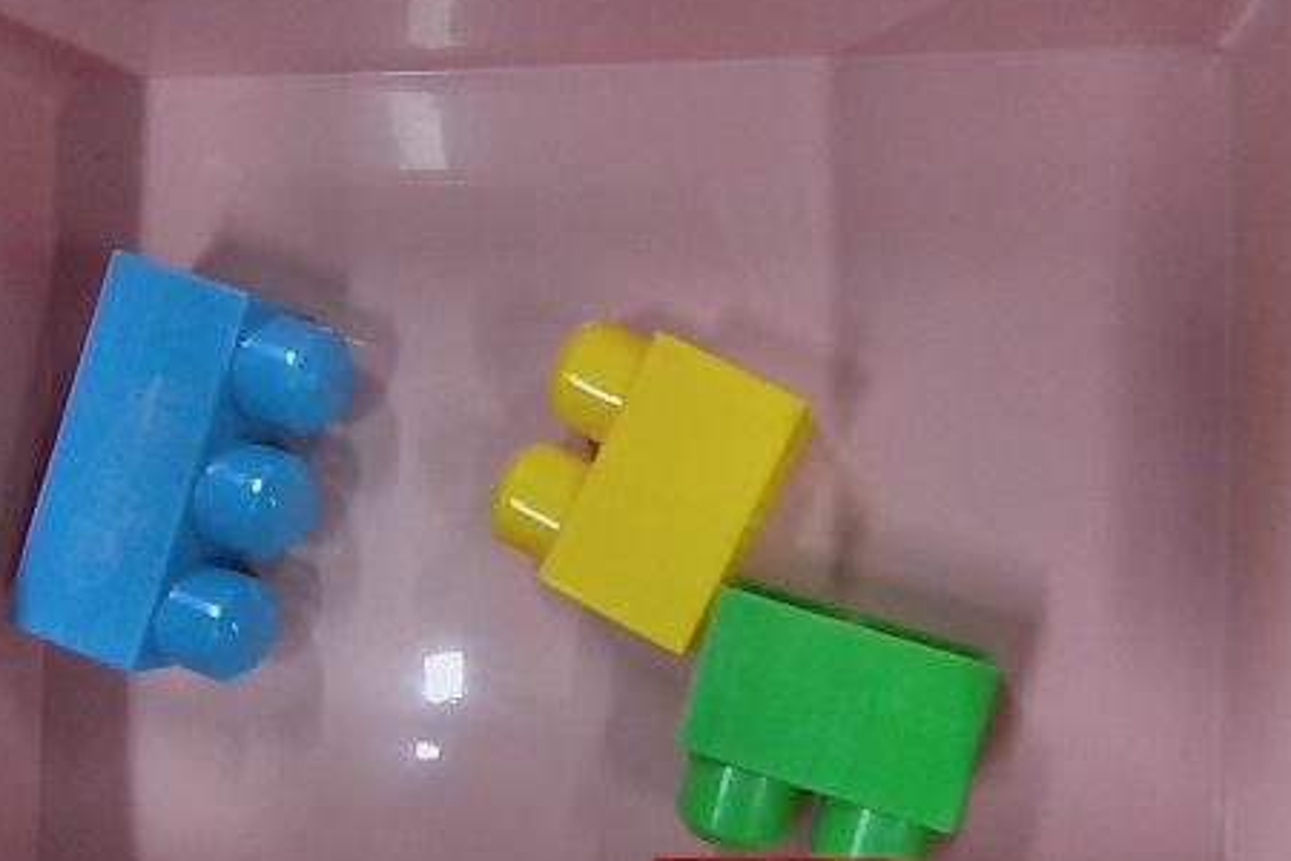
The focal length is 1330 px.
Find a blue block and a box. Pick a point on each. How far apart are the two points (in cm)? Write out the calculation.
Blue block: at (173, 489), depth ≈ 31.3 cm
Box: at (1039, 156), depth ≈ 31.5 cm
Offset in the image plane ≈ 21.9 cm
Depth offset = 31.5 − 31.3 = 0.2 cm
Straight-line distance = √(offset in the image plane² + depth offset²) = √(21.9² + 0.2²) = 21.9 cm
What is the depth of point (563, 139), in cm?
33.3
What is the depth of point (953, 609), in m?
0.320
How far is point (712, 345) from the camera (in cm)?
32.9
